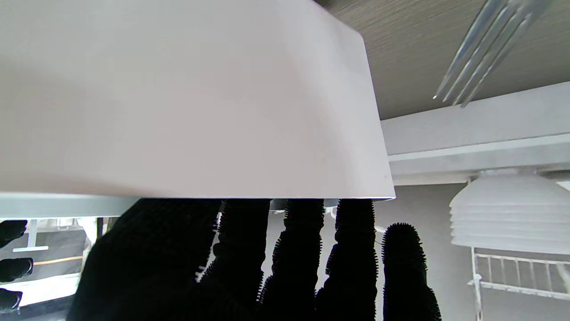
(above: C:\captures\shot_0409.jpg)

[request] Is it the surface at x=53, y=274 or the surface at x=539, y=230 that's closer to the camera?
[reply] surface at x=539, y=230
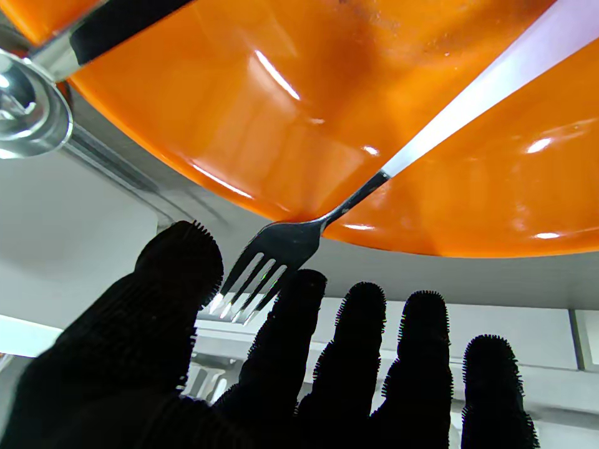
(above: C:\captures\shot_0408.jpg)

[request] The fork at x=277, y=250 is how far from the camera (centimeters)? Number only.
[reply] 13.5
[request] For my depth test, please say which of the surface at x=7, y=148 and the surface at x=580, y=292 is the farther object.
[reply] surface at x=580, y=292
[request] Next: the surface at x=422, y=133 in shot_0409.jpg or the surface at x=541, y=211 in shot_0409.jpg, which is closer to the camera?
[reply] surface at x=541, y=211 in shot_0409.jpg
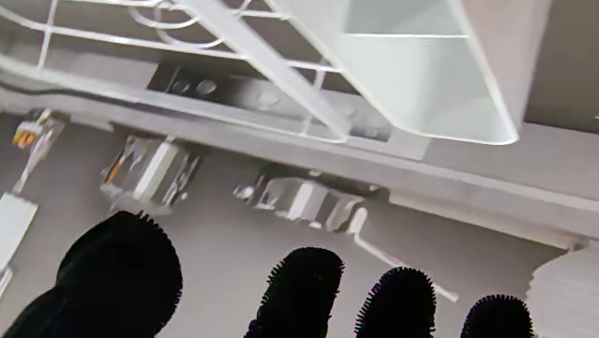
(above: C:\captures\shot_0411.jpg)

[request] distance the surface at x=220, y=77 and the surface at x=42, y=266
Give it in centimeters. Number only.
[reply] 32.7
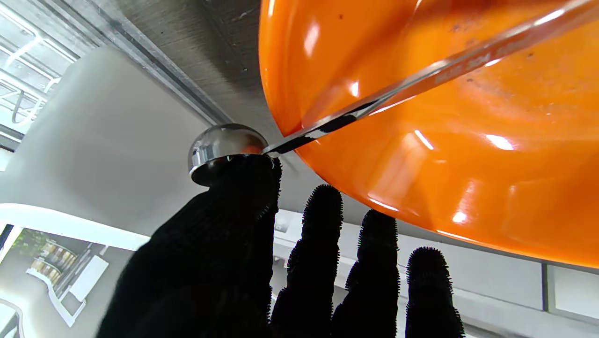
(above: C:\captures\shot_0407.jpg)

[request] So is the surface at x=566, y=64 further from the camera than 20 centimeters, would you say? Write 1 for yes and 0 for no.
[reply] 0
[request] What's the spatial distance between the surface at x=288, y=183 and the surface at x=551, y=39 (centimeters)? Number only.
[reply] 27.7
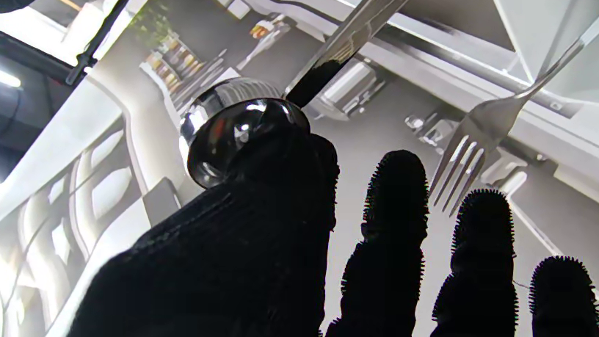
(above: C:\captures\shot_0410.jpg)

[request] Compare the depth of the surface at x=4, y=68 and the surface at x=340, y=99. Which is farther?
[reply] surface at x=4, y=68
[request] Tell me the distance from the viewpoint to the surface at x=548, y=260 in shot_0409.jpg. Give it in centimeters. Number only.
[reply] 22.5
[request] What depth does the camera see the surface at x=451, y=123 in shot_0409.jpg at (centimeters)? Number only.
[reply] 31.0
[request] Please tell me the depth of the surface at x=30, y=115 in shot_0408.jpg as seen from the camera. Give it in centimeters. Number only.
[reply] 8.5
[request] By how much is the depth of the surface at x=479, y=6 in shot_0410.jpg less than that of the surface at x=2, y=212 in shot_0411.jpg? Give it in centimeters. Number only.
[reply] 33.2
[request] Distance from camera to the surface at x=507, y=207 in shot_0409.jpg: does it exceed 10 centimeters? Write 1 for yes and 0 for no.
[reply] 1
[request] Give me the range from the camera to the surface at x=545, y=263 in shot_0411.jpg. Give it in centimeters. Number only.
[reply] 39.7
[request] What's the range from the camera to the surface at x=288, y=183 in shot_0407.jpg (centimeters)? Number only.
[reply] 33.8
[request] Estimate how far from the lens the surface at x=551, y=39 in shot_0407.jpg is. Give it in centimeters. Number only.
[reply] 8.2
